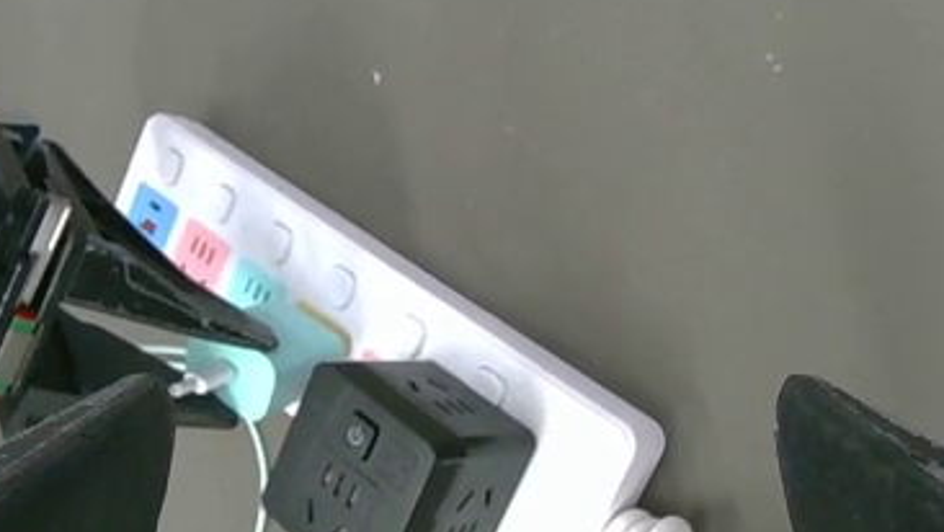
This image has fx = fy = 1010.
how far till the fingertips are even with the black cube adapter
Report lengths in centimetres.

7.1 cm.

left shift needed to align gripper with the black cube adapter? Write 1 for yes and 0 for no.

1

